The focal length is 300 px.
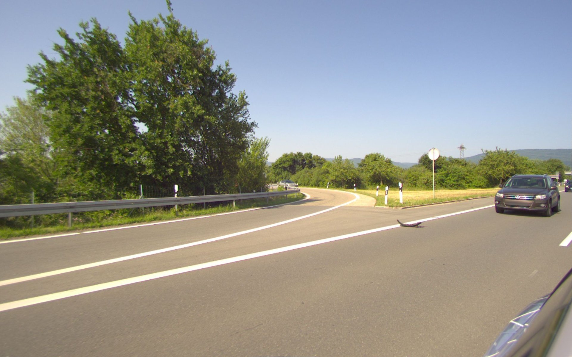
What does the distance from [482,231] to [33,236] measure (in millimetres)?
12339

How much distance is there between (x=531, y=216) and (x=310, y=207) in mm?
9225

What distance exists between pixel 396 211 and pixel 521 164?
211 feet

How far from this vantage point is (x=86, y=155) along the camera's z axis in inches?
504

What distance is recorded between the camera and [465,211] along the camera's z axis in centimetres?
1276

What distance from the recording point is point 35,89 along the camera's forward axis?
45.5ft

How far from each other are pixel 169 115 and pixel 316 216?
8298mm

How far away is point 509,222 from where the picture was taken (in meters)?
9.59

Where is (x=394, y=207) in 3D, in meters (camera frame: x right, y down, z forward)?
(5.56, 1.56, 14.58)

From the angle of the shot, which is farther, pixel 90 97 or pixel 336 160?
pixel 336 160

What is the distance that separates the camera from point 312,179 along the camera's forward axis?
66.5 metres

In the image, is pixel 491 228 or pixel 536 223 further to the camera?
pixel 536 223

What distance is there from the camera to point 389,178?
203 feet

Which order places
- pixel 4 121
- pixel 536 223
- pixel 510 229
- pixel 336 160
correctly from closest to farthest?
pixel 510 229
pixel 536 223
pixel 4 121
pixel 336 160

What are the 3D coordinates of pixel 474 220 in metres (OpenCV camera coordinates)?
(6.54, 1.50, 10.07)

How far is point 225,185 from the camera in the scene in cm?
1707

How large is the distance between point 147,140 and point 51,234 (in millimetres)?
6453

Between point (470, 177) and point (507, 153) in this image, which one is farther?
point (470, 177)

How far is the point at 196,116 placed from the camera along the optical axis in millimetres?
14572

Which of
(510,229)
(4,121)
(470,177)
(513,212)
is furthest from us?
(470,177)

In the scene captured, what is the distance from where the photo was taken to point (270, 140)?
88.0 ft

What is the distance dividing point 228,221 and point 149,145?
20.7 ft

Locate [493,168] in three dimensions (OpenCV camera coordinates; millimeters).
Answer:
(44569, -1315, 62502)
